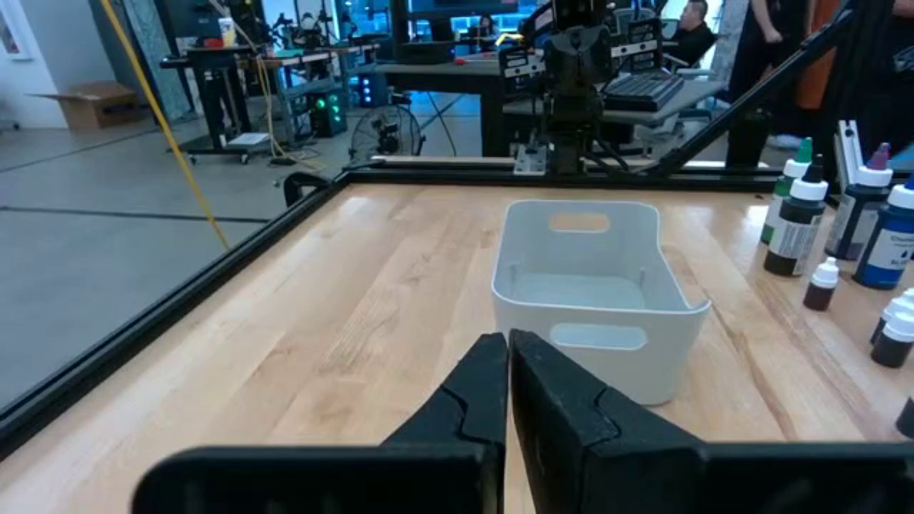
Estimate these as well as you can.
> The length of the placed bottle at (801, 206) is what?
Approx. 12.0 cm.
